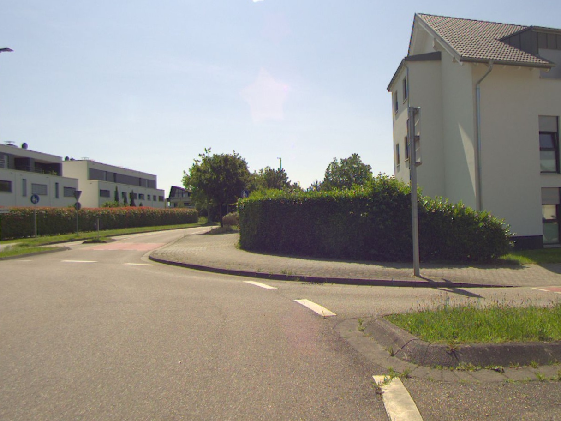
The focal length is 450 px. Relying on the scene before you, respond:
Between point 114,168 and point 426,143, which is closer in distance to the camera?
point 426,143

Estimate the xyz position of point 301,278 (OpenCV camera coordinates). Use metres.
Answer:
(0.50, 1.55, 10.80)

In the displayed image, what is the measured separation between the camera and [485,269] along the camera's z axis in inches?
455

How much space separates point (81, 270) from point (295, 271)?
590cm

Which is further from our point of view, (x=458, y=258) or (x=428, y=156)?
(x=428, y=156)

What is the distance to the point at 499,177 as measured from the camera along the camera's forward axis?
17.2m

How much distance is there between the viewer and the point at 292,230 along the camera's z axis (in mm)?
15630

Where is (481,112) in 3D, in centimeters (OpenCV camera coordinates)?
(769, -360, 1700)

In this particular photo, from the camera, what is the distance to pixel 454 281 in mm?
10052

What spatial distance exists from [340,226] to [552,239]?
32.1 feet

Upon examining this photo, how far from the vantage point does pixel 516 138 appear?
1743cm

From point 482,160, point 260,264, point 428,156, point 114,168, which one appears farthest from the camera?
point 114,168

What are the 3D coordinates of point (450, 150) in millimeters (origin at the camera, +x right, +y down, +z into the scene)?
(7415, -2498, 19375)

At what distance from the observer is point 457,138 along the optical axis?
1834cm

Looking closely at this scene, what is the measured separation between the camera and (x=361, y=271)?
1101 cm

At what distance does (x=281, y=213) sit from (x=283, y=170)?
64.1m

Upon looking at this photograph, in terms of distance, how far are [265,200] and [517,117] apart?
34.2 ft

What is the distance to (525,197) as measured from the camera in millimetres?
17481

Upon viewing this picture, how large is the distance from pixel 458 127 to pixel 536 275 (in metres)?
8.83

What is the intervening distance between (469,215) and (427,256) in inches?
67.4

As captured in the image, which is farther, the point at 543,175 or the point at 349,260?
the point at 543,175

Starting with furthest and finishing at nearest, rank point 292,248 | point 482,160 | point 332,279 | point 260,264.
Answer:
point 482,160, point 292,248, point 260,264, point 332,279

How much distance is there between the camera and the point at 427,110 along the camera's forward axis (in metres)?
21.0
